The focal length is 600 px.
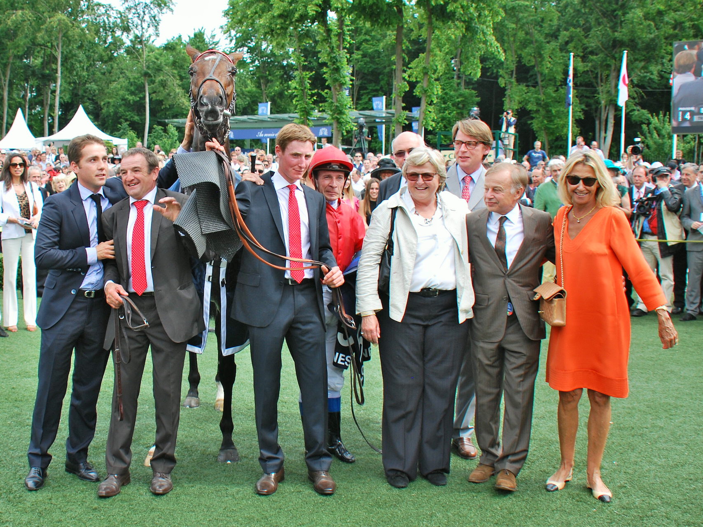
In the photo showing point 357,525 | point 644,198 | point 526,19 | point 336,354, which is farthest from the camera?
point 526,19

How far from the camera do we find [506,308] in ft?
12.0

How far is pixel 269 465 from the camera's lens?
3.65 m

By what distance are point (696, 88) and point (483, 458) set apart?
41.4ft

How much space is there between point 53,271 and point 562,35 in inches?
1517

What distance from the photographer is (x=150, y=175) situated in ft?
11.8

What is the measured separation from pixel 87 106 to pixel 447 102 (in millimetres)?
32572

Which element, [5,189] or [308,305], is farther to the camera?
[5,189]

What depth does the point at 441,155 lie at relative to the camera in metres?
3.66

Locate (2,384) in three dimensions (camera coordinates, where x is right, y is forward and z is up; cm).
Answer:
(-325, 557, -112)

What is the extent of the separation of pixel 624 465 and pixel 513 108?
37.2 meters

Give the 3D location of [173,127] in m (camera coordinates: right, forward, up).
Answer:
(-12.04, 40.56, 9.23)

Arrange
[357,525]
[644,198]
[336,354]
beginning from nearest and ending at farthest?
[357,525] → [336,354] → [644,198]

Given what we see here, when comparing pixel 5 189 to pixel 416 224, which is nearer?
pixel 416 224

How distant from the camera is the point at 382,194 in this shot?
4586 mm

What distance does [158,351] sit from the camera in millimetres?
3602

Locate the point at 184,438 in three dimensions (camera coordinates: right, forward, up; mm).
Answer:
(-1258, 4512, -1322)

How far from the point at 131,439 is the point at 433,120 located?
23572mm

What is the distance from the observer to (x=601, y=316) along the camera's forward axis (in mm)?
3508

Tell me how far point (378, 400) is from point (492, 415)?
169 centimetres

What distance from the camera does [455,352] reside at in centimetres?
376

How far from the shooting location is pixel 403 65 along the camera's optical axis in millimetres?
50062
